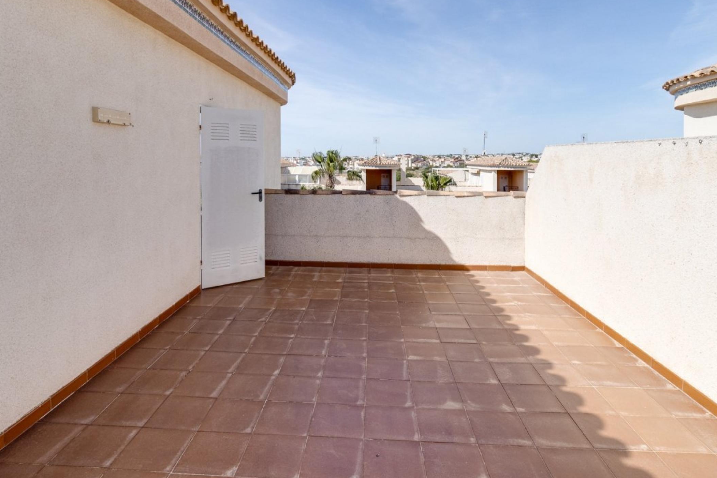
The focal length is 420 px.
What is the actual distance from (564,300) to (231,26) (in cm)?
510

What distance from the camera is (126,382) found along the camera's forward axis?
9.71 feet

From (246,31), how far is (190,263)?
3126 mm

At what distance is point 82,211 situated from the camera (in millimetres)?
2849

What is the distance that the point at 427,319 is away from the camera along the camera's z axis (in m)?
4.32

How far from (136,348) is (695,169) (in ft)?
14.3

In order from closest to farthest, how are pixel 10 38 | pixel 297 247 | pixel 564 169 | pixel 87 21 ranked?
pixel 10 38, pixel 87 21, pixel 564 169, pixel 297 247

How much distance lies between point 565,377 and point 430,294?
216 centimetres

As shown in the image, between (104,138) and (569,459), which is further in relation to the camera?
(104,138)

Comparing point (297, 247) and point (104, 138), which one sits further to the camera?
point (297, 247)

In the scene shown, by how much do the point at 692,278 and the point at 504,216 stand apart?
11.6ft

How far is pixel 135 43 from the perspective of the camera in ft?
11.3

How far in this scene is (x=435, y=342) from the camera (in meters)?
3.74

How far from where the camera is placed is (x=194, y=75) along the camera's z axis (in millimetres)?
4610

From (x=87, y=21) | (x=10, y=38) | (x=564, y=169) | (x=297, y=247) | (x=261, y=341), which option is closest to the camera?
(x=10, y=38)

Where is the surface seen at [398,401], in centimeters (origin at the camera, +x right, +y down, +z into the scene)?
(26, 104, 277)

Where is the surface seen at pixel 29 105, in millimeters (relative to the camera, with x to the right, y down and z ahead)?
(-1852, -755, 2339)

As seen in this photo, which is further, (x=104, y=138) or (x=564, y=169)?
(x=564, y=169)

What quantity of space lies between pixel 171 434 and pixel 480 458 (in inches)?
65.5

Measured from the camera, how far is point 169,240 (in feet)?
13.7

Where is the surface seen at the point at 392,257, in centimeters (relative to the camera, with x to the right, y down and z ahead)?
(52, 28, 643)

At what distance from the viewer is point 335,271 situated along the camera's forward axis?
623 cm

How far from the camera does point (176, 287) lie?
4.39 metres
